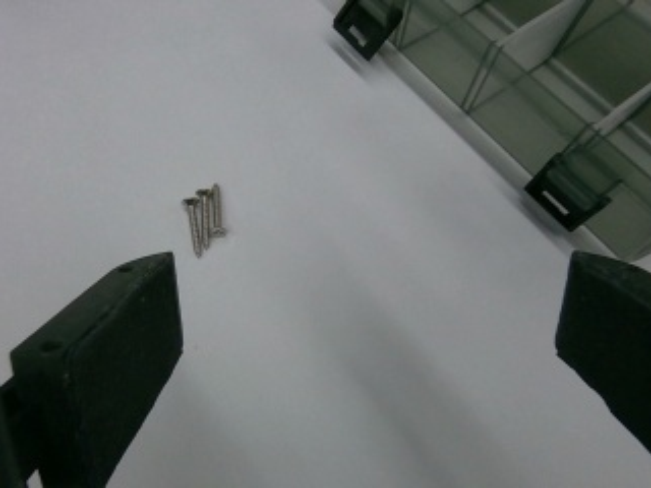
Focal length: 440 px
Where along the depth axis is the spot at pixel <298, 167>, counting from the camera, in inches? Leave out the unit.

7.5

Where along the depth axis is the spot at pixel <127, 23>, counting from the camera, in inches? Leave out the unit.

8.7

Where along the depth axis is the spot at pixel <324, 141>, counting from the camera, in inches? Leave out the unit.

7.8

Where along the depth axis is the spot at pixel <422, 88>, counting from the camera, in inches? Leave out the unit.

8.4

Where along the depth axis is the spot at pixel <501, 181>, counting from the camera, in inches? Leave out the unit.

7.6

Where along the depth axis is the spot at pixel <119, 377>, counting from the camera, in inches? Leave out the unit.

2.8

